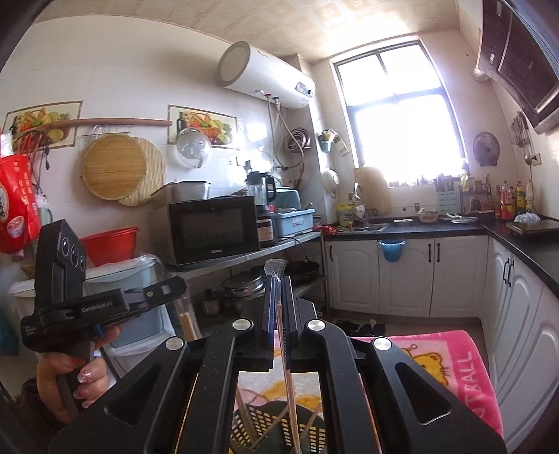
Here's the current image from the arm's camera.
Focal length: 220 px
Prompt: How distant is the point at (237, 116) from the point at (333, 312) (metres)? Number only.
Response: 1.795

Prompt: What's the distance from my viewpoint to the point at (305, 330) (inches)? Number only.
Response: 3.1

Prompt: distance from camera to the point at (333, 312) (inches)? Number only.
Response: 66.0

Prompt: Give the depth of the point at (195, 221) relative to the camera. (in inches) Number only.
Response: 33.2

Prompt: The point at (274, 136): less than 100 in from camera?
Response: yep

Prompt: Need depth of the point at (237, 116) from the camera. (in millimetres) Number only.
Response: 1524

